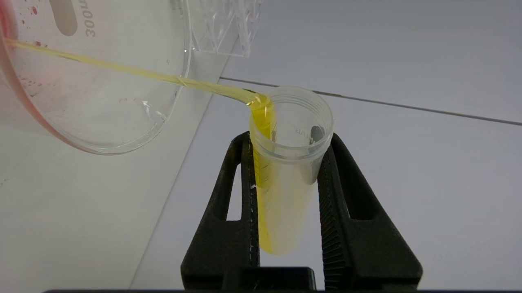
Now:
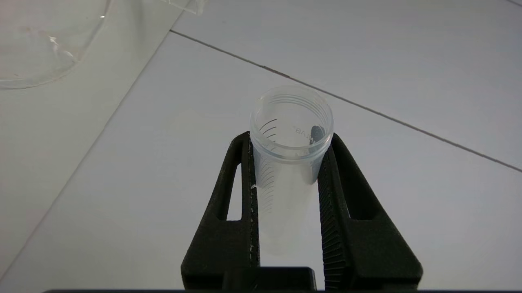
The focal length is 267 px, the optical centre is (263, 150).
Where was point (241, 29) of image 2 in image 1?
[284, 61]
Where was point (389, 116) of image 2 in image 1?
[463, 115]
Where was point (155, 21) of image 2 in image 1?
[207, 72]
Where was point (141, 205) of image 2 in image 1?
hidden
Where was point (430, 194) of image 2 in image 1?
out of view
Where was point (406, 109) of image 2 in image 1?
[482, 103]
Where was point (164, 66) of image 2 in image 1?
[220, 110]
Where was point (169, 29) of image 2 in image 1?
[219, 76]
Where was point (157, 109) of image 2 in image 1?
[220, 152]
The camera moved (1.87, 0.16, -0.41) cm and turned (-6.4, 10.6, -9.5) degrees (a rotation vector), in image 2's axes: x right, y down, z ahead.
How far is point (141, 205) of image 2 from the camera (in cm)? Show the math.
Match in image 1: hidden, so can't triangulate
Depth by eye ≈ 31.4 cm
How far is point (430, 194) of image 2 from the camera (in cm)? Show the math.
Match in image 1: out of view, so can't triangulate
Depth by eye ≈ 37.3 cm
